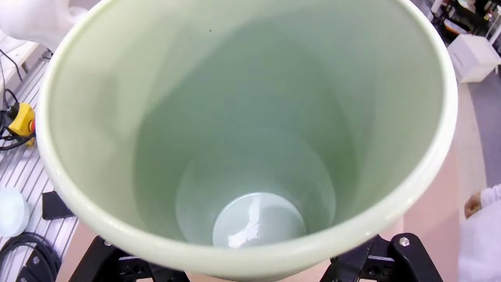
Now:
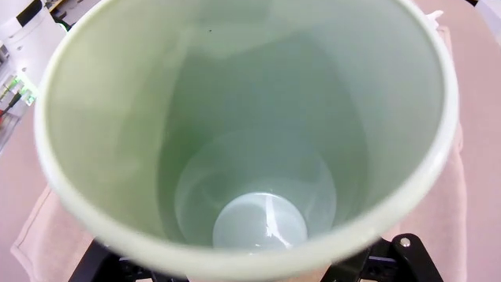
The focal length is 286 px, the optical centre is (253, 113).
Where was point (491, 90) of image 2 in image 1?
hidden
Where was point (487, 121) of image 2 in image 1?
hidden
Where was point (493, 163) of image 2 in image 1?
[425, 206]
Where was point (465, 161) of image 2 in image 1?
hidden
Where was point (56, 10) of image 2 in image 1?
out of view
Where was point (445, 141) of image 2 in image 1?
on the gripper
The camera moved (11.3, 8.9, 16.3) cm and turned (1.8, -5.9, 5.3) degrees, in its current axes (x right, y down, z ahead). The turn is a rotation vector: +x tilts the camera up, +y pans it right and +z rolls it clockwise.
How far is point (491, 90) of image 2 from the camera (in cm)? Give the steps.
In image 1: hidden, so can't triangulate
Estimated depth ≈ 24.2 cm
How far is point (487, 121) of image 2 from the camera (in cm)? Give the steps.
In image 1: hidden, so can't triangulate
Estimated depth ≈ 21.9 cm
